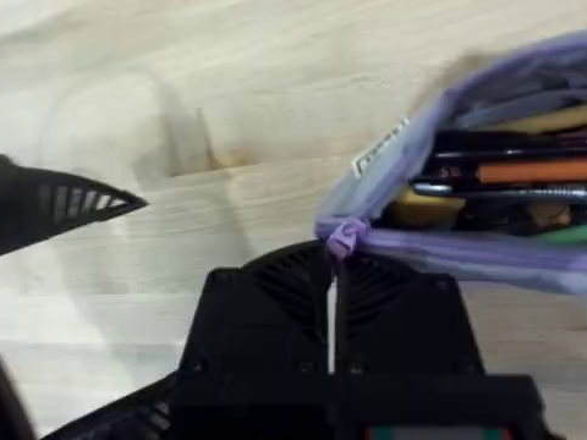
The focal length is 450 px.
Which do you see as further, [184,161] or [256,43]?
[184,161]

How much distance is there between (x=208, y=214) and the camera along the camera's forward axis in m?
0.342

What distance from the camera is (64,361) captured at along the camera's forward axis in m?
0.447

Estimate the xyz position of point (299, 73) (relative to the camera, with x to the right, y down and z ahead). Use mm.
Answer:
(4, -94, 288)

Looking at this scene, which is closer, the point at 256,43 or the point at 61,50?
the point at 256,43

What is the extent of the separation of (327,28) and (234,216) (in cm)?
14.5

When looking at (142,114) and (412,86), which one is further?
(142,114)

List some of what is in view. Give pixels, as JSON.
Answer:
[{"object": "bag", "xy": [566, 258]}]

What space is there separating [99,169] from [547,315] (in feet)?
1.134

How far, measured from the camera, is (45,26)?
0.371 meters

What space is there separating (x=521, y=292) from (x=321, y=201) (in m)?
0.136

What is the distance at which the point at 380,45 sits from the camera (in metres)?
0.262

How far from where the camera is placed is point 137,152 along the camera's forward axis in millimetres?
358

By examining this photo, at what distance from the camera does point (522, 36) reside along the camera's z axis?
0.752ft

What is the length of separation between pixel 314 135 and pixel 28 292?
0.334m

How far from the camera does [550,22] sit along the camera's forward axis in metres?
0.222

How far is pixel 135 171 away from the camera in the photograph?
1.192 ft

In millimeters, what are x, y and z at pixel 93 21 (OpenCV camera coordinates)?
(-151, -151, 350)
